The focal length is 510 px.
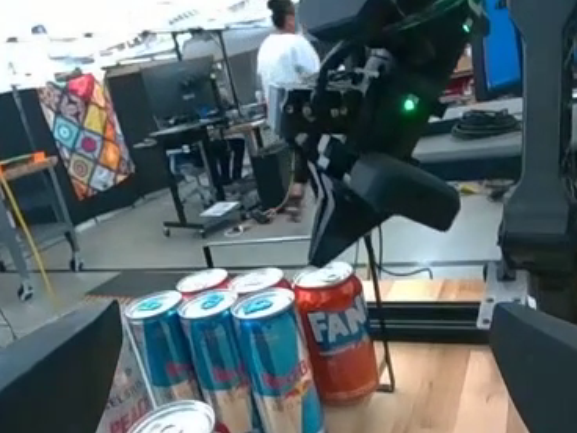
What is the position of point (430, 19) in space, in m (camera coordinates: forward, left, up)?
(0.322, -0.087, 0.122)

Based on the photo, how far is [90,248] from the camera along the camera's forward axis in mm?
4770

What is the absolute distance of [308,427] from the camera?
0.407 m

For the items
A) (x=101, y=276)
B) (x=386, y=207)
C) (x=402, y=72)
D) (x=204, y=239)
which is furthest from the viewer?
(x=204, y=239)

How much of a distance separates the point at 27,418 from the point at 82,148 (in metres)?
6.042

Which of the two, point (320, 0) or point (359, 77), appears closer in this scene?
point (320, 0)

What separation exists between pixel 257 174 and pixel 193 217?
797 millimetres

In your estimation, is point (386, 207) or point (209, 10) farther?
point (209, 10)

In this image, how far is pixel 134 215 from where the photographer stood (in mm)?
5554

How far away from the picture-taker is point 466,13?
33.6cm

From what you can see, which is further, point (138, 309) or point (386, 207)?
point (138, 309)

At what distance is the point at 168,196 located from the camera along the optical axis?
606.9 centimetres

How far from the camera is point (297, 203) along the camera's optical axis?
15.199 feet

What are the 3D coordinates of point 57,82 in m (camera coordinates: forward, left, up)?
(5.429, 2.522, 1.459)

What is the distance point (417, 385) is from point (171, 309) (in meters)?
0.284

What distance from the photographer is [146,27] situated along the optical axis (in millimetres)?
5479

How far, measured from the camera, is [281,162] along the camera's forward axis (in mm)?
4487

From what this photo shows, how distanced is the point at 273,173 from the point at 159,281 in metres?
1.510

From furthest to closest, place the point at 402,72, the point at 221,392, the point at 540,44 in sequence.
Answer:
the point at 540,44
the point at 221,392
the point at 402,72

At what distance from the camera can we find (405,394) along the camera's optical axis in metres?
0.536

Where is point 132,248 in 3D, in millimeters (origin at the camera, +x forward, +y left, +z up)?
(4448, 1392, -287)

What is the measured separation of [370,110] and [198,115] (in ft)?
13.593

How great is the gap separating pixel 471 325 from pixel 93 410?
1.922 ft
